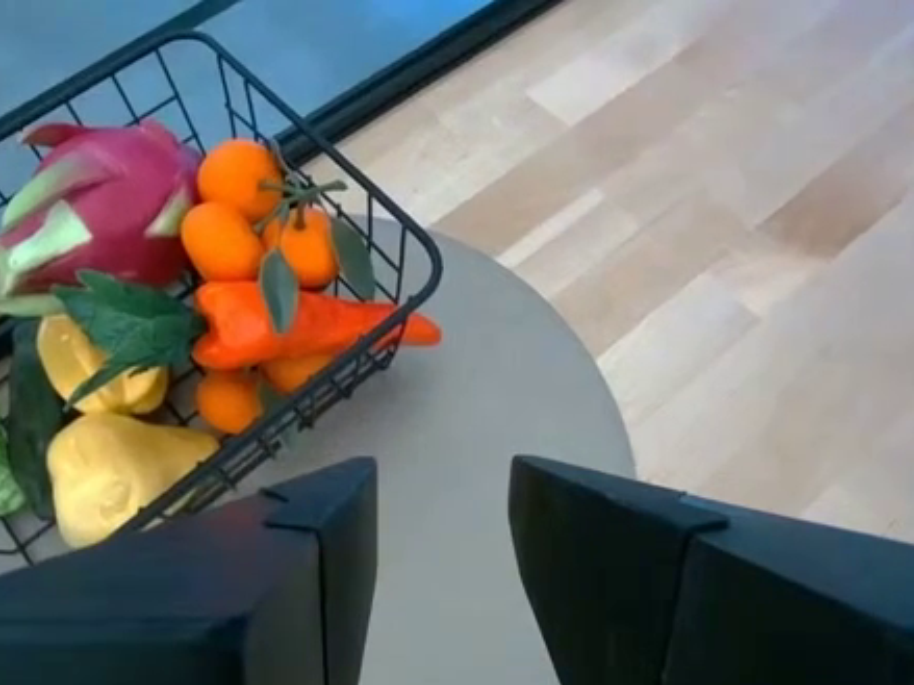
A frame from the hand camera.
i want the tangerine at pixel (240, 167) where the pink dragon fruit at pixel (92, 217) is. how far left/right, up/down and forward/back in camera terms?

left: 64 millimeters; down: 30 millimeters; back: 22 millimeters

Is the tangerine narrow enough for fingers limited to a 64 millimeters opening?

yep

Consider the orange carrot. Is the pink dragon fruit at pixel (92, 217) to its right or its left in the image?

left

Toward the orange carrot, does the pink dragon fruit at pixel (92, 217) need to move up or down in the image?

down

